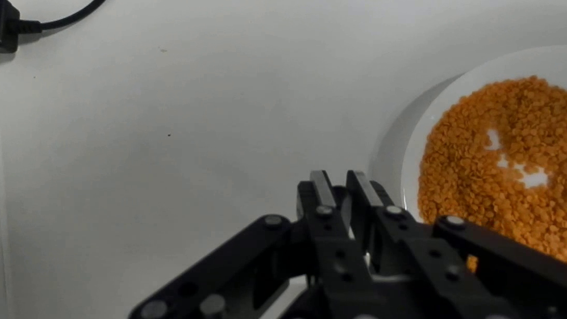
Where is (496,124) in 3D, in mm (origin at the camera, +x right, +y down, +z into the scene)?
(142, -24, 254)

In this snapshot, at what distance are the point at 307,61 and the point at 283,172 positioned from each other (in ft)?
0.30

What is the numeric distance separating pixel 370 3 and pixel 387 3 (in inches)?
0.50

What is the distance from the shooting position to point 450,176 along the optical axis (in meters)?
0.25

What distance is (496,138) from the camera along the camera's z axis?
0.25m

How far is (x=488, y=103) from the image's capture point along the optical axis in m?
0.26

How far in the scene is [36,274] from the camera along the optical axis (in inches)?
13.86

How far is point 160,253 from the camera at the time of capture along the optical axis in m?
0.32

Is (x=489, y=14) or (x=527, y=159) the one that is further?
(x=489, y=14)

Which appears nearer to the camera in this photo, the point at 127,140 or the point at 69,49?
the point at 127,140

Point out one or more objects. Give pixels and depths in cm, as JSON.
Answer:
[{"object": "counter", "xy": [169, 95], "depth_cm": 33.2}]

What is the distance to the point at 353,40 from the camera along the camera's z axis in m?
0.30

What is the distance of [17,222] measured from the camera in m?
0.36

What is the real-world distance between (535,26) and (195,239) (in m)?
0.30

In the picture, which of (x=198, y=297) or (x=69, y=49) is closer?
(x=198, y=297)

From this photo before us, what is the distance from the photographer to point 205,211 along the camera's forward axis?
31.1cm

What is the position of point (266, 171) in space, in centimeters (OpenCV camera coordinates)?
(-1.4, 0.9, 30.2)

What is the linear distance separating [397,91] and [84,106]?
0.28 metres
